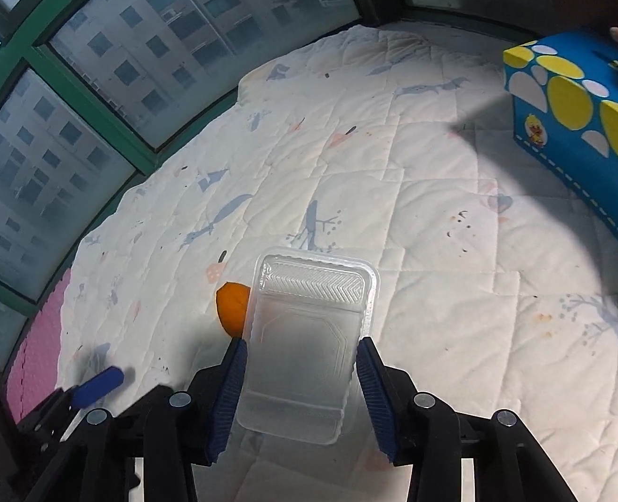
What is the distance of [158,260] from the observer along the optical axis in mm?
324

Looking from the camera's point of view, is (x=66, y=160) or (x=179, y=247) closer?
(x=179, y=247)

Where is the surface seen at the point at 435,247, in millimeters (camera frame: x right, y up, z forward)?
(82, 3, 178)

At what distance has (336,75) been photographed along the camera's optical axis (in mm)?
376

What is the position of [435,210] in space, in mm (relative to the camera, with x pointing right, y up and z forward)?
(90, 30, 192)

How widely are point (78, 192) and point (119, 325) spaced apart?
418 mm

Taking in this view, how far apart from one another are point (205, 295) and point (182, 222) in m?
0.138

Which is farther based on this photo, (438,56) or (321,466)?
(438,56)

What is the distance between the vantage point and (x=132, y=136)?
0.476m

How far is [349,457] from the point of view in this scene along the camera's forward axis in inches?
5.18

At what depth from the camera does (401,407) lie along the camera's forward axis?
7.2cm

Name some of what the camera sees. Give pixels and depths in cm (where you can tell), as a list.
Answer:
- quilt [441,296]: 16.0 cm
- clear plastic tray [309,339]

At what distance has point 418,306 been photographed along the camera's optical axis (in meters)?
0.163

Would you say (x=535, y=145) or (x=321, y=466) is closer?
(x=321, y=466)

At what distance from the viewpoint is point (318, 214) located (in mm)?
240

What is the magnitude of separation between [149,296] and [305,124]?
276 millimetres

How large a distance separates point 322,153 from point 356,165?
4.8cm

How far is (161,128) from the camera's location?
51.3 cm
